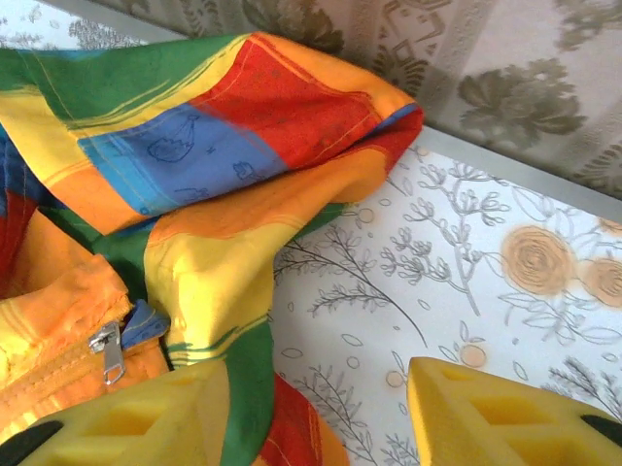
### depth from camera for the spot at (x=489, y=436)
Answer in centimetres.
From the lens, the spot at (x=489, y=436) is about 5.8 cm away.

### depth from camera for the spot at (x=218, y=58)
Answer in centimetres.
From the lens, the spot at (x=218, y=58) is about 22.4 cm away.

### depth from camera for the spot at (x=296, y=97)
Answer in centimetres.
From the lens, the spot at (x=296, y=97) is about 20.9 cm away.

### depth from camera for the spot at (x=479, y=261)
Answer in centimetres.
From the lens, the spot at (x=479, y=261) is about 21.1 cm away.

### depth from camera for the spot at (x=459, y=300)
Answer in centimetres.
From the lens, the spot at (x=459, y=300) is about 20.5 cm away.

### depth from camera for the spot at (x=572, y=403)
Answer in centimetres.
From the lens, the spot at (x=572, y=403) is about 6.7 cm away.

